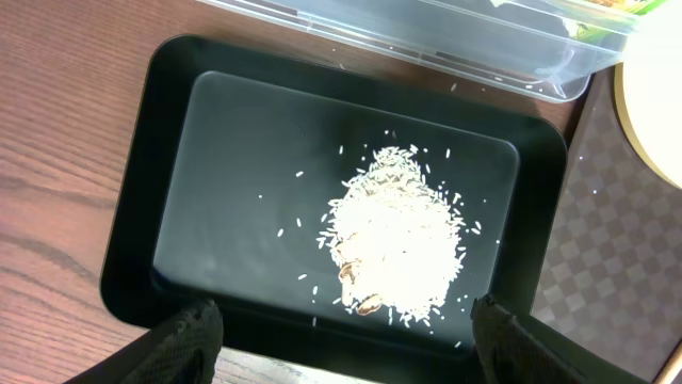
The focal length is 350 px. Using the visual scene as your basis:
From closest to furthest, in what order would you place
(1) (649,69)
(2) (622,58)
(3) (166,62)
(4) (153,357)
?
(4) (153,357) < (2) (622,58) < (3) (166,62) < (1) (649,69)

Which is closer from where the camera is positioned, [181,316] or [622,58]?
[181,316]

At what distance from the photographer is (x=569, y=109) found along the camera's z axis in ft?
0.84

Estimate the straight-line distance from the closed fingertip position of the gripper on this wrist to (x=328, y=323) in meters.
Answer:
0.17

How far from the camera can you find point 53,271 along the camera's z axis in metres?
0.26

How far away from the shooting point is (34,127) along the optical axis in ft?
0.84

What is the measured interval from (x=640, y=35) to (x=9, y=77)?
39.9 centimetres

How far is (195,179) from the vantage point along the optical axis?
0.25 metres

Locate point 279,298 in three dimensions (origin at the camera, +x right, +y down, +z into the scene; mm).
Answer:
(-47, 78, 255)

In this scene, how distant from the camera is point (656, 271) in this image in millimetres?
257

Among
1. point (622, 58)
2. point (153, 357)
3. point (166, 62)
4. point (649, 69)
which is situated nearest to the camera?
point (153, 357)

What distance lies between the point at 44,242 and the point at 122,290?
8.8 cm

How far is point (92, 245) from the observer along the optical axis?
257 millimetres

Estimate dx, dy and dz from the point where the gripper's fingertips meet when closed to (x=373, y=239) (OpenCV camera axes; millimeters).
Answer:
(23, 0, 158)

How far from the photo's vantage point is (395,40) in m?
0.25

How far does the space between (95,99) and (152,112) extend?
0.241 ft

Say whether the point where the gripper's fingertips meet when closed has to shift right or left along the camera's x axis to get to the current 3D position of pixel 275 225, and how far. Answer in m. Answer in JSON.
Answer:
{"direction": "left", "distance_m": 0.049}

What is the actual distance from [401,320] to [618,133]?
0.698ft

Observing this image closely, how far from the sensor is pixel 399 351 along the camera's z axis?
0.829 feet

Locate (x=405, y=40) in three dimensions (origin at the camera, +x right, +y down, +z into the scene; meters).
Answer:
(0.044, -0.108, 0.245)

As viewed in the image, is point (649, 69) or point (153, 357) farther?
point (649, 69)

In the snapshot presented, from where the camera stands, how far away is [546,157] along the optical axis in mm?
232

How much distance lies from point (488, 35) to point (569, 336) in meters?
0.23

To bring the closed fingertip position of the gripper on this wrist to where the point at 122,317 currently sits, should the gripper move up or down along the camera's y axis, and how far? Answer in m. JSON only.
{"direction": "down", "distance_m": 0.045}

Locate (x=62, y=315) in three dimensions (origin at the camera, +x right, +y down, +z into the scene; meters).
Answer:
(-0.211, 0.092, 0.257)

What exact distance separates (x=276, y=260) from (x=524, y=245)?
176 millimetres
